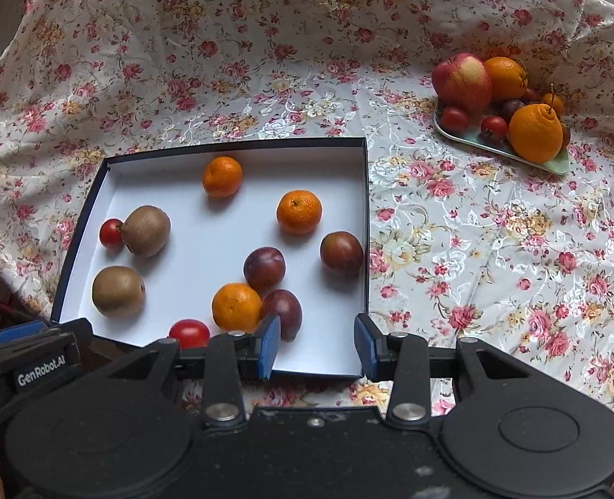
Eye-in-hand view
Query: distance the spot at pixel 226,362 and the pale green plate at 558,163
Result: It's about 16.3 inches.
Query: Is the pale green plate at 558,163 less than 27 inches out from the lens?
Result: Yep.
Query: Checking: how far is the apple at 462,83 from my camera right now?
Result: Its depth is about 11.2 inches.
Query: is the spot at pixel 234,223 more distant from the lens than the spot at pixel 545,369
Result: Yep.
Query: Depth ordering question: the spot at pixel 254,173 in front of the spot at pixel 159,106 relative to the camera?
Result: Yep.
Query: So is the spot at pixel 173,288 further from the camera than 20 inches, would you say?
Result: Nope.
